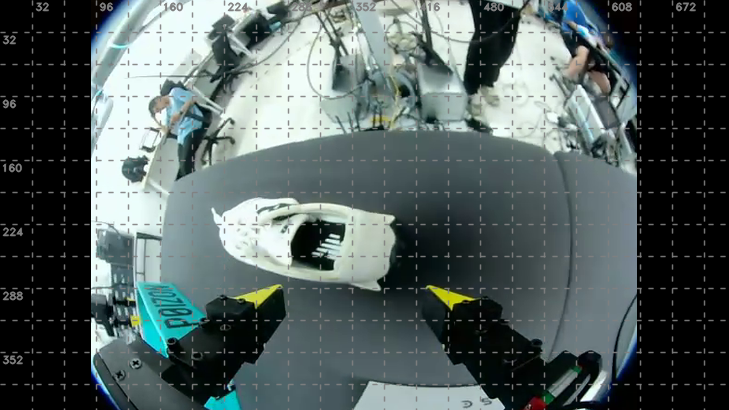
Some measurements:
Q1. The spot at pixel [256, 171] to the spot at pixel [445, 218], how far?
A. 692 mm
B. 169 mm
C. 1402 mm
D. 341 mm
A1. D. 341 mm

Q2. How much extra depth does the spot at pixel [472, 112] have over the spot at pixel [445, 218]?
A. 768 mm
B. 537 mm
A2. A. 768 mm

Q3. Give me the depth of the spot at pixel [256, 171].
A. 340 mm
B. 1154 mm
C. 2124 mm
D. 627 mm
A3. A. 340 mm

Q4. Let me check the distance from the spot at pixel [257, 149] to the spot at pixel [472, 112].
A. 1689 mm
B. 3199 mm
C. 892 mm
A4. A. 1689 mm

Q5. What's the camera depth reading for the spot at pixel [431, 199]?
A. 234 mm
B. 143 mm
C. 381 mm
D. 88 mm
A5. A. 234 mm

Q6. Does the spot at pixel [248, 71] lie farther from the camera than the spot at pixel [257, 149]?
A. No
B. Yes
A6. B. Yes

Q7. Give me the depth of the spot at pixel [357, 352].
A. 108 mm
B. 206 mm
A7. B. 206 mm

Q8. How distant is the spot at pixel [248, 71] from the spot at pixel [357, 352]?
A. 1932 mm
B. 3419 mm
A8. B. 3419 mm

